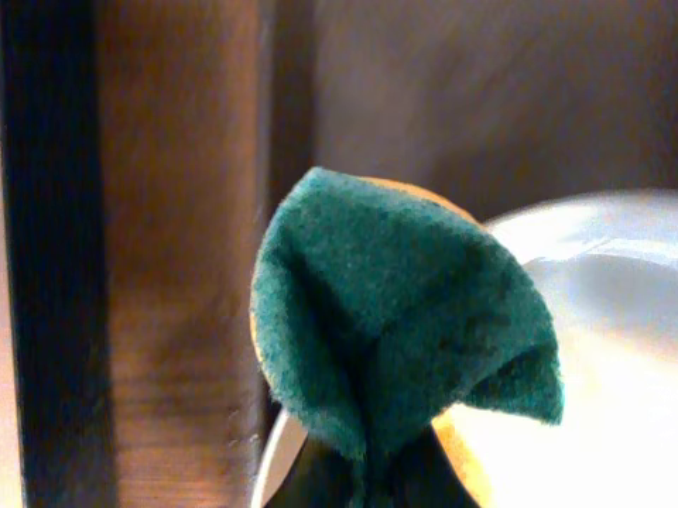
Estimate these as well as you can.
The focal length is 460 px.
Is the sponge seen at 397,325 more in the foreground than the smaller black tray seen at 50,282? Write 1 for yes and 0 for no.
1
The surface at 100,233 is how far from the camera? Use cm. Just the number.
14.7
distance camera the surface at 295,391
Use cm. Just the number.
7.1
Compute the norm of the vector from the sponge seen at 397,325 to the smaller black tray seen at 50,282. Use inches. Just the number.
4.8
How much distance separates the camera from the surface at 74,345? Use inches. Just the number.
5.8
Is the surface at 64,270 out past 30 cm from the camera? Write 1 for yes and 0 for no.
0
